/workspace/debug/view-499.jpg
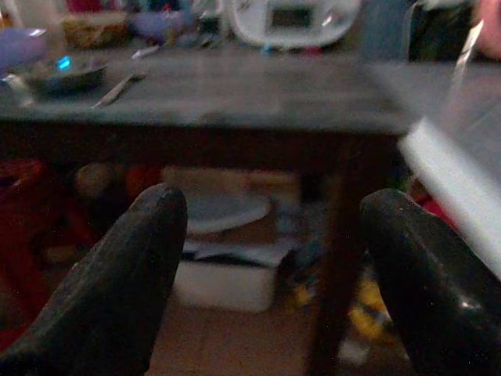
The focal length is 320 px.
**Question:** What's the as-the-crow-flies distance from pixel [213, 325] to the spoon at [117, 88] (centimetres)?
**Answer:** 69.0

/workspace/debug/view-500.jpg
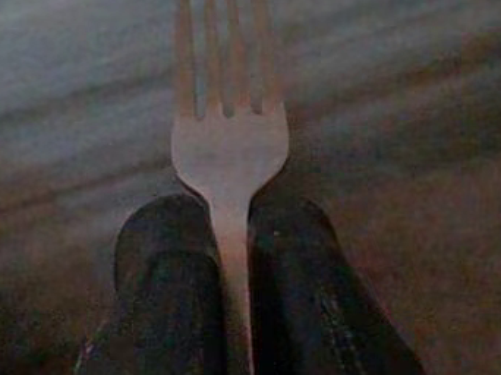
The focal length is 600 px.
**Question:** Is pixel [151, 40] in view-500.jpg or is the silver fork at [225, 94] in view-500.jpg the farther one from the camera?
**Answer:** pixel [151, 40] in view-500.jpg

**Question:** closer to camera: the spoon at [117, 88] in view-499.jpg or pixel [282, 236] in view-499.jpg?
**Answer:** spoon at [117, 88] in view-499.jpg

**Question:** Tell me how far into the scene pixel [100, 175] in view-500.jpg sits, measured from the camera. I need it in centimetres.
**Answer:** 13.2

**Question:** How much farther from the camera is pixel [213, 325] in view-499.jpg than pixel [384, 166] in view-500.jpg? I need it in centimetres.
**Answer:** 76.2

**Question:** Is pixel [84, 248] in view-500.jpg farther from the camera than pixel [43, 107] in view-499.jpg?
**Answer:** No.

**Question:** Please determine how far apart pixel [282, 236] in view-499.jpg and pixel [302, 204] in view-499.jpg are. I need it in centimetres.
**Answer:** 15.0

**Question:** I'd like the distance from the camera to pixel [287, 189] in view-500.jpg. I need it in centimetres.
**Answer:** 12.0

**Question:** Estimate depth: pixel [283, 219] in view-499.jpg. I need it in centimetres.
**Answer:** 88.6

